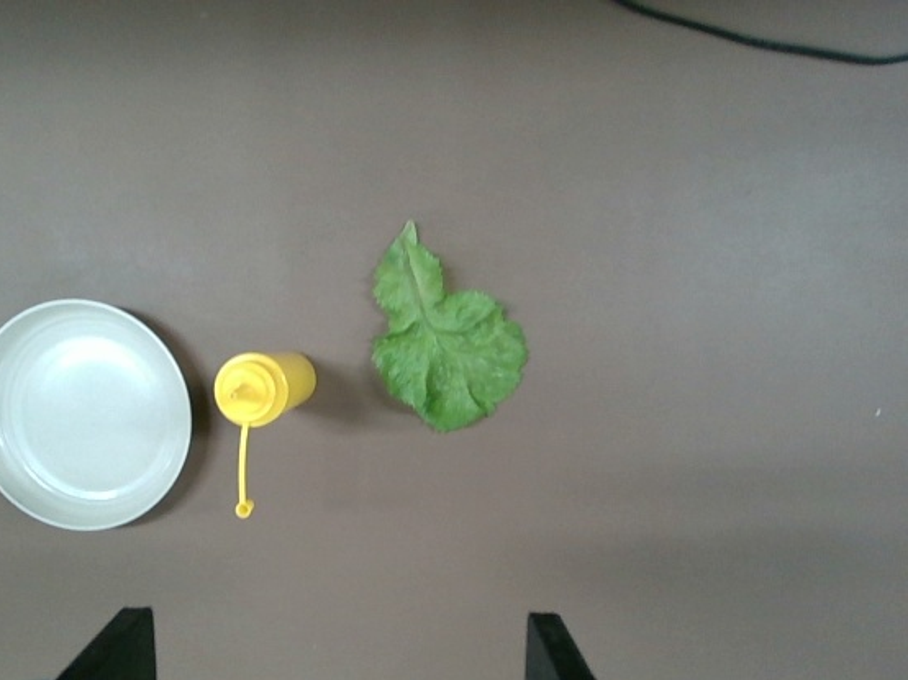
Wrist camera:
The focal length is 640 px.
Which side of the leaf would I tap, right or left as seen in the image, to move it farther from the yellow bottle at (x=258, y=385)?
Left
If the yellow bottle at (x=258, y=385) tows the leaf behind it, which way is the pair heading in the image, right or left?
Left
